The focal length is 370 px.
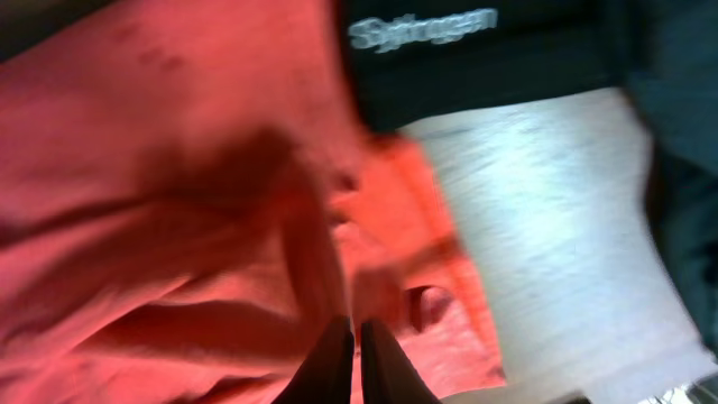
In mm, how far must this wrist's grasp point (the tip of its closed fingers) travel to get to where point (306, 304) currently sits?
88

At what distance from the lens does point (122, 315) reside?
0.17 metres

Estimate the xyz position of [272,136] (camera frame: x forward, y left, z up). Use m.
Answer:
(0.148, 0.034, 0.026)

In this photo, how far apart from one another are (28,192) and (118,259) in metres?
0.04

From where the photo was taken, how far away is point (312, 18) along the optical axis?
0.13 m

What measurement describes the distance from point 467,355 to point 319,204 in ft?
0.55

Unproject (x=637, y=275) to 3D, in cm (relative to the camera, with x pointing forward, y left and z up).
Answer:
(24.2, -19.0, -5.0)

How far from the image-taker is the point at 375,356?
70 millimetres

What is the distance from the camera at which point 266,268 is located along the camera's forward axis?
0.17m

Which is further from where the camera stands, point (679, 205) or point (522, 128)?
point (679, 205)

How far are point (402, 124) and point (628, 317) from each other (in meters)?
0.25

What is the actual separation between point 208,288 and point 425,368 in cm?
16.4

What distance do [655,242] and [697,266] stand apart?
4.1 cm

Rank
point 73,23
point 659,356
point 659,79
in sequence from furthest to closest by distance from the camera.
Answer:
point 659,356, point 659,79, point 73,23

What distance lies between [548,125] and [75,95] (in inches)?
7.52

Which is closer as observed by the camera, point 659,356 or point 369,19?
point 369,19

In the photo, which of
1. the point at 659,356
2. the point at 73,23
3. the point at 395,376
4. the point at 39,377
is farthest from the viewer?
the point at 659,356

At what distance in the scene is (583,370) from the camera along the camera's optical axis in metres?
0.30

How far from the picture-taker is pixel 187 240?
0.16 m

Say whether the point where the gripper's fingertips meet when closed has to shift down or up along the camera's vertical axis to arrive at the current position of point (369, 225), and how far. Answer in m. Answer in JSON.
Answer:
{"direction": "up", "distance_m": 0.023}

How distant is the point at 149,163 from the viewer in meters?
0.14

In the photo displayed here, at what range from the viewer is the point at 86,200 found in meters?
0.14

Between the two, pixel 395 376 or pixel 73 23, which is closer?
pixel 395 376

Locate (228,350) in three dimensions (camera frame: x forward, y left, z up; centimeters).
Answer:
(18.4, 6.5, -7.6)

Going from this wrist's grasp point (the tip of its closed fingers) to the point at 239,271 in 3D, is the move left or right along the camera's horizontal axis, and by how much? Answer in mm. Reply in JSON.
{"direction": "left", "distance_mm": 53}

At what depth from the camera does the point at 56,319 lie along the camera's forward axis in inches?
6.32

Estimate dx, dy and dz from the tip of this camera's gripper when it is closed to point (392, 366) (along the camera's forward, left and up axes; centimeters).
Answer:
(-2.9, -0.7, 0.5)
